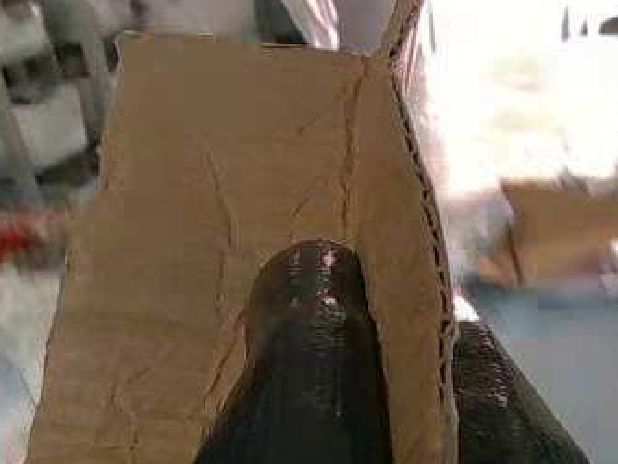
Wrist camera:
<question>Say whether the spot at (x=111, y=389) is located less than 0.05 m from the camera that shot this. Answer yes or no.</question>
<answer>no</answer>
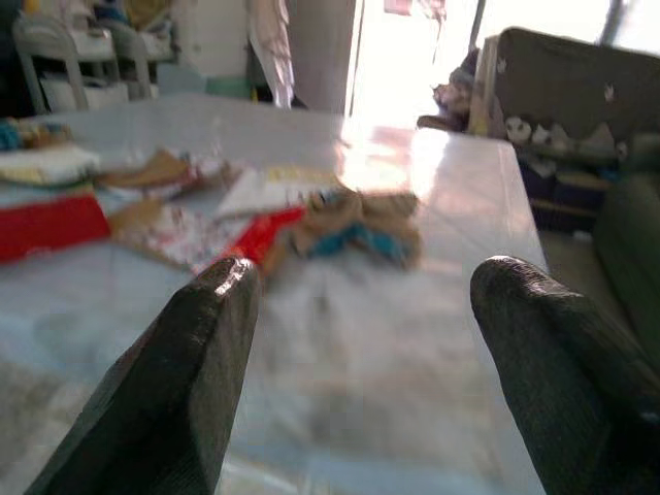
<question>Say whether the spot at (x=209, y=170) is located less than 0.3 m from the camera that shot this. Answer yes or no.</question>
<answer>no</answer>
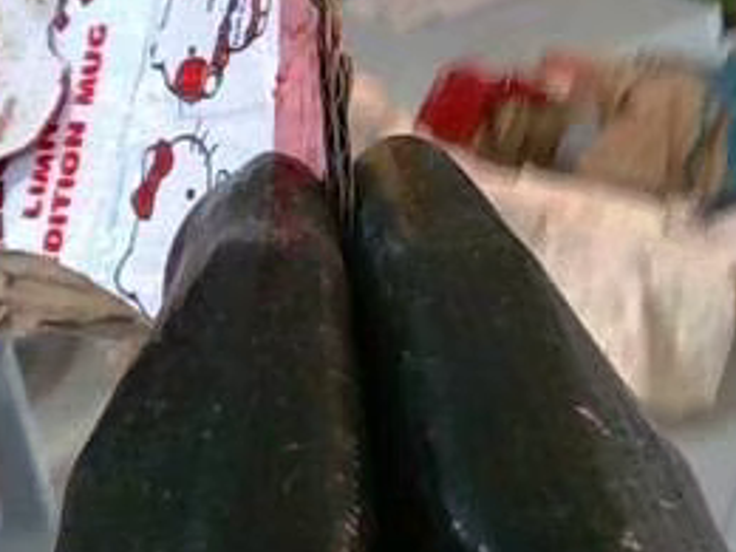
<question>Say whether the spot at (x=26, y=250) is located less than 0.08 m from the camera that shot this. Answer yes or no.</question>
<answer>no</answer>
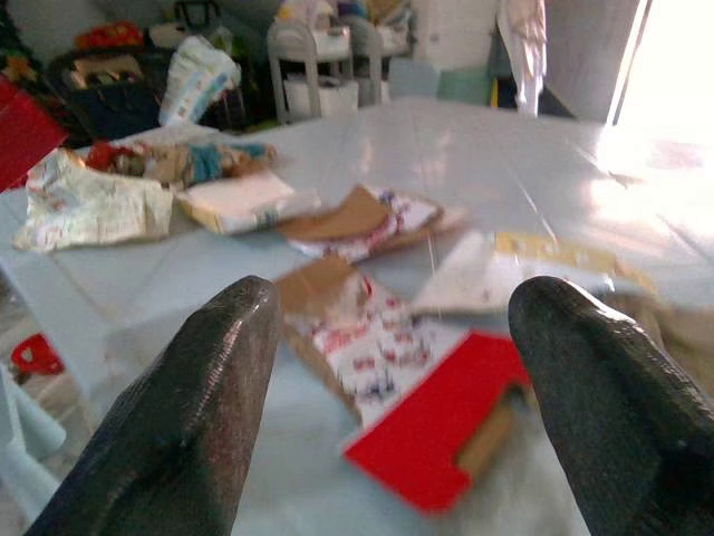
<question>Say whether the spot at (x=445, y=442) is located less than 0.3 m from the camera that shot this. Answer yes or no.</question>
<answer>yes</answer>
